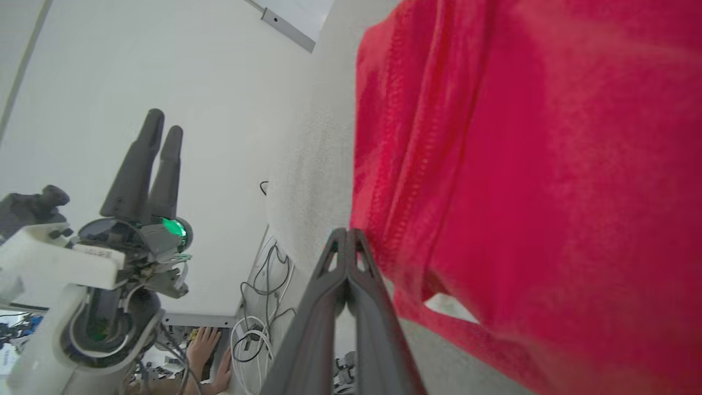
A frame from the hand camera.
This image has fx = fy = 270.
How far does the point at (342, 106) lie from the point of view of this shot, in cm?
Looks like 30.5cm.

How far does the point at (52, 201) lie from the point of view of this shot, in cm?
Looks like 18.2cm.

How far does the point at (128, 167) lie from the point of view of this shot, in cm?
Looks like 18.5cm.

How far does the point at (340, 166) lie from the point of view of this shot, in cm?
Looks like 26.1cm.

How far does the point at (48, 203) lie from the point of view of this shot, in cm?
Looks like 18.0cm.

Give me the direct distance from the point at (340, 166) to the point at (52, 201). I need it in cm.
It's about 21.8cm.

